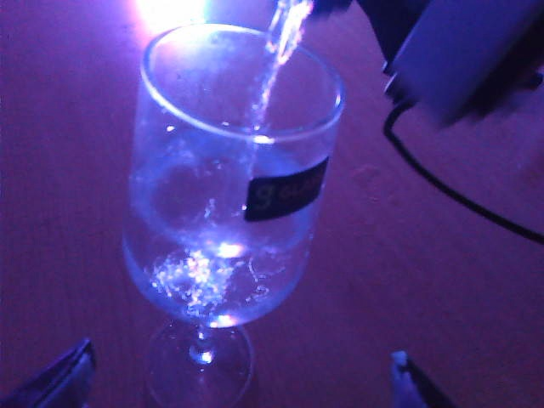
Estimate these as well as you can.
<question>Check whether the end effector's approach axis comes within 20 millimeters of the dark sticker.</question>
<answer>nope</answer>
<question>Give me the range from the camera to the dark sticker. Answer in mm. Number only.</question>
<answer>104</answer>
